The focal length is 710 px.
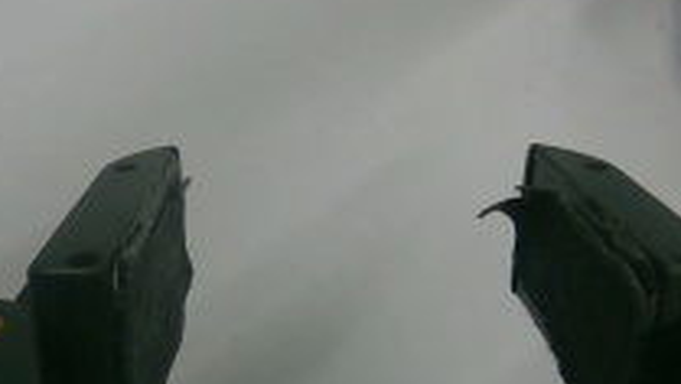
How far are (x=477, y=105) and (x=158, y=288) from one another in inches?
4.77

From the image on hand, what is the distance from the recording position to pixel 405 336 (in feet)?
0.513

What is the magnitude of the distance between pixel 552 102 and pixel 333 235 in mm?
75

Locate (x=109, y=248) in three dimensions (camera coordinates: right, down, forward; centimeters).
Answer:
(-2.6, 0.6, 7.8)

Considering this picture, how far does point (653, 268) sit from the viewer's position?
0.080 meters

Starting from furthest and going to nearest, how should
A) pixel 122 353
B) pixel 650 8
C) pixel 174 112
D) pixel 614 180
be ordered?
1. pixel 650 8
2. pixel 174 112
3. pixel 614 180
4. pixel 122 353

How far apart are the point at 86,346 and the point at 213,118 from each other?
3.92 inches

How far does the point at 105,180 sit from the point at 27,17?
0.093 meters

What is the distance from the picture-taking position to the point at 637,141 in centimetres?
19.6

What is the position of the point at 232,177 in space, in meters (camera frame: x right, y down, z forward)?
(-0.025, -0.003, 0.163)

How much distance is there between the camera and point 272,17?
18.4 centimetres

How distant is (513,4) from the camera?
0.207 metres

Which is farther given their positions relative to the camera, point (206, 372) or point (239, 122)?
point (239, 122)

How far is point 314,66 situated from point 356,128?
0.020m

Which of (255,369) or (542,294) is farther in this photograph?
(255,369)

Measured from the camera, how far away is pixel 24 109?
15.7 centimetres

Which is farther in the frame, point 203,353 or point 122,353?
point 203,353

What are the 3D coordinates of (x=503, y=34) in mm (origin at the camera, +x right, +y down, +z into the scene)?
(45, -44, 201)

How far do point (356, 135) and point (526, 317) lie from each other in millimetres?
59

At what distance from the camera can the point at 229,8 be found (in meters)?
0.182

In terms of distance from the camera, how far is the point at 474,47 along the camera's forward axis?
7.73 inches

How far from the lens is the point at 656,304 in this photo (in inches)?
3.10

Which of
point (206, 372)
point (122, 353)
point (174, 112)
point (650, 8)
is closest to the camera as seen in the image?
point (122, 353)
